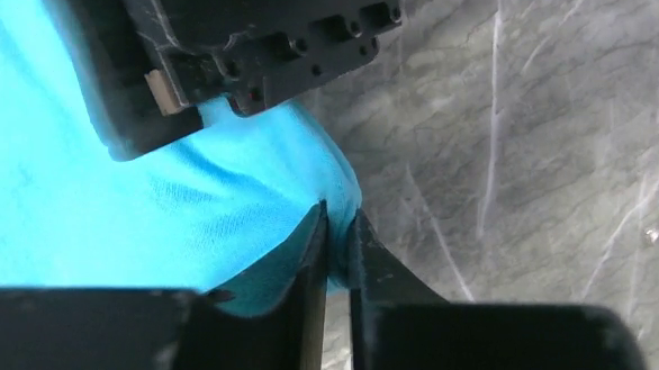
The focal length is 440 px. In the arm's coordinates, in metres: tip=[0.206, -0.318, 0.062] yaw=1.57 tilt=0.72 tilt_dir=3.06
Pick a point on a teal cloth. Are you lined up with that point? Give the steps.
Teal cloth: pixel (181, 216)
Going straight down, the gripper lands at: (340, 210)
Error right in the picture ≈ -0.065 m
Error up in the picture ≈ -0.009 m
Picture right, in the arm's axes = (cos(yaw), sin(yaw)) = (cos(1.57), sin(1.57)) = (0.001, 1.000)
Picture up, in the arm's axes = (-sin(yaw), cos(yaw)) = (-1.000, 0.001)
Move = error right × picture right + error up × picture up = -0.065 × (0.001, 1.000) + (-0.009) × (-1.000, 0.001) = (0.009, -0.065) m
Goal = tip + move = (0.206, -0.318) + (0.009, -0.065) = (0.215, -0.383) m
Length of the move = √(0.009² + (-0.065)²) = 0.066 m
Lined up (within 0.02 m)? 0.066 ≥ 0.02, so no
